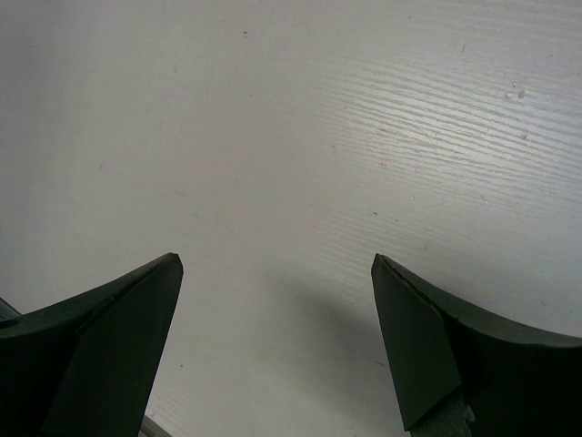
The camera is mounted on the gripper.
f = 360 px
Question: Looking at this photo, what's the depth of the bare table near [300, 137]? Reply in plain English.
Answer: I'd say 24.6 centimetres.

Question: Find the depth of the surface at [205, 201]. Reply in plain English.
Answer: About 28.4 centimetres.

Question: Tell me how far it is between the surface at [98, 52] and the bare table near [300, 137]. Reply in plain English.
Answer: It's about 23.0 centimetres.

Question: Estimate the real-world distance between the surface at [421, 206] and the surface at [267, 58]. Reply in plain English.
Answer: About 14.9 centimetres, straight-line.

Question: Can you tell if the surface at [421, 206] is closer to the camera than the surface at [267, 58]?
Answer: Yes.

